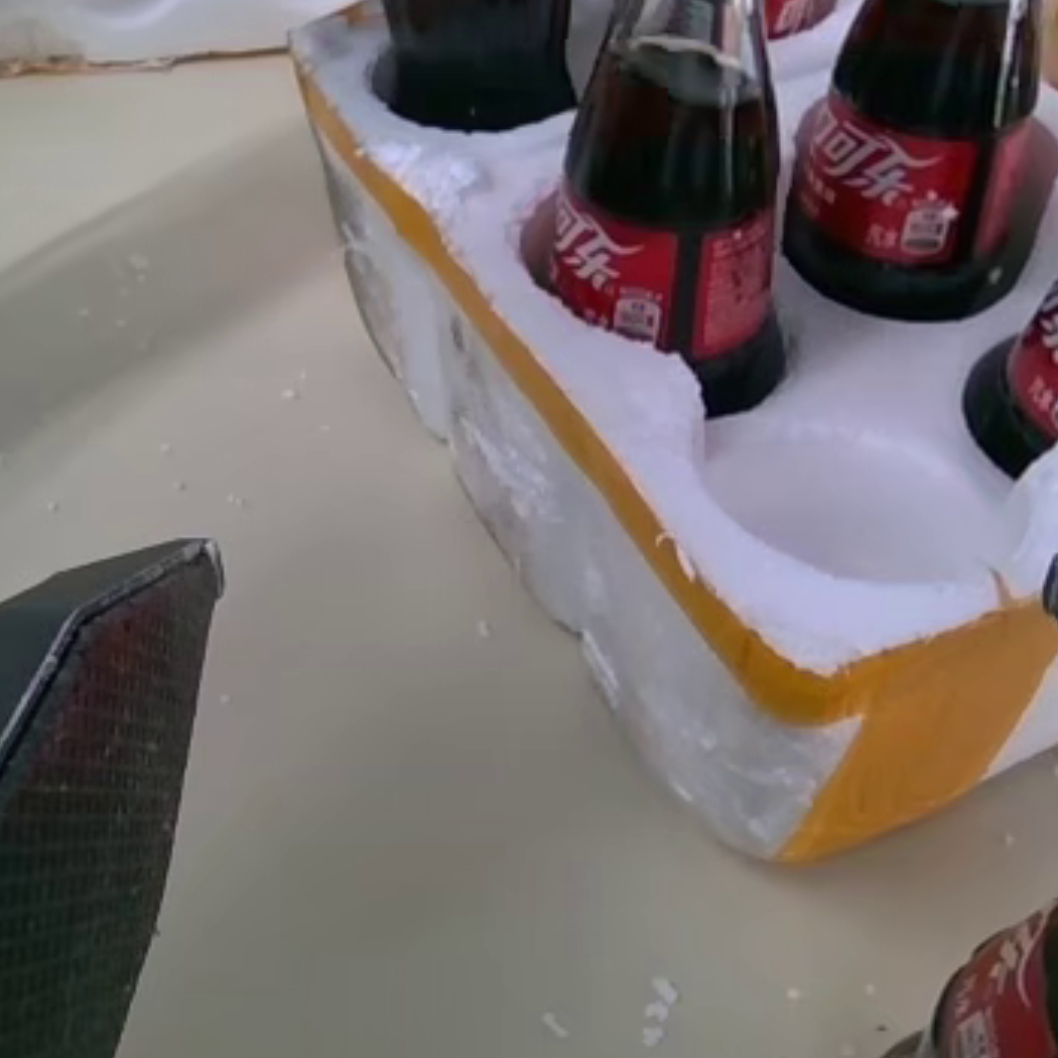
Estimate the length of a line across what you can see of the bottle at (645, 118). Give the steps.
Physical size ≈ 3.9 cm
Edges: (578, 120), (771, 116)
Apparent size = √((771 − 578)² + (120 − 116)²) = 193 px
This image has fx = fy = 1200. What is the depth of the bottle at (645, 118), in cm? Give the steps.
Depth = focal length × physical size / apparent size = 1200 × 3.9 / 193 = 24.2 cm
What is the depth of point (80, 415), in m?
0.382
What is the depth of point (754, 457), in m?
0.269
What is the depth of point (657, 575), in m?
0.227
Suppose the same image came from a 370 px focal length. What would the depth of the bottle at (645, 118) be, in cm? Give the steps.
Depth = focal length × physical size / apparent size = 370 × 3.9 / 193 = 7.5 cm
